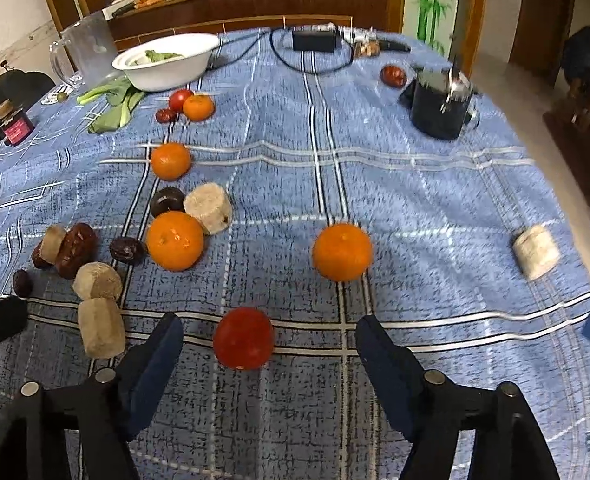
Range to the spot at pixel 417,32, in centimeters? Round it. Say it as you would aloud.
Seventy-three centimetres.

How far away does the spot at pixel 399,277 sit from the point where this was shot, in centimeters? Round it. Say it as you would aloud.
Sixteen centimetres.

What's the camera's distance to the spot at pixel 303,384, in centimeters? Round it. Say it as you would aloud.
Thirteen centimetres.

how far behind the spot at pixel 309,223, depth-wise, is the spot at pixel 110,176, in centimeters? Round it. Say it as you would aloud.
Three centimetres.

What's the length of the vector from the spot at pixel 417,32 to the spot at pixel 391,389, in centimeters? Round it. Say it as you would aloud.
One hundred eight centimetres.

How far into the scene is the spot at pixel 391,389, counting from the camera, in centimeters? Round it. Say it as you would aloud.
Eight centimetres.

